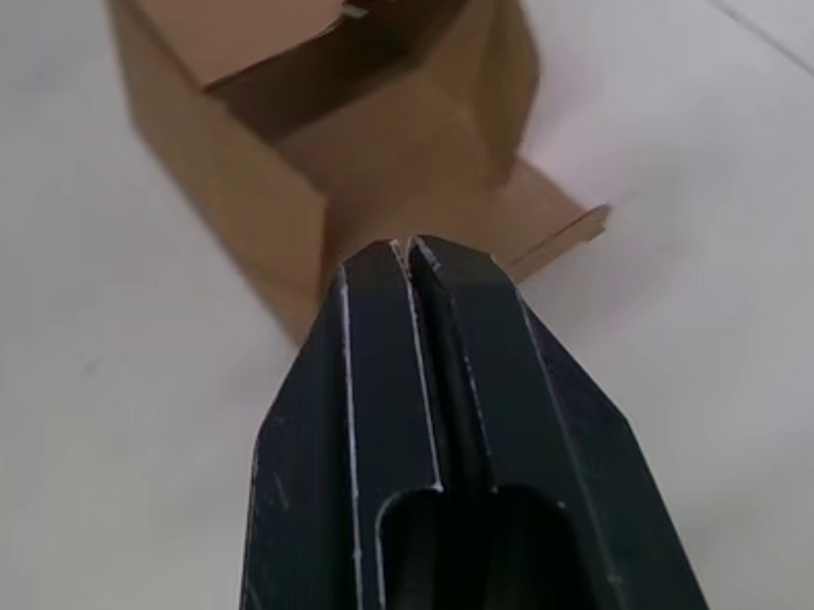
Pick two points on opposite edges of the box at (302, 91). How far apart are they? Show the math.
Physical size ≈ 13.0 cm
Opposite edges: (153, 148), (523, 8)
Size in pixels = √((523 - 153)² + (148 - 8)²) = 396 px
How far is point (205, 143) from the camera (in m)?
0.240
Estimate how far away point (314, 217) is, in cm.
21.7
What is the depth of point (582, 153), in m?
0.299
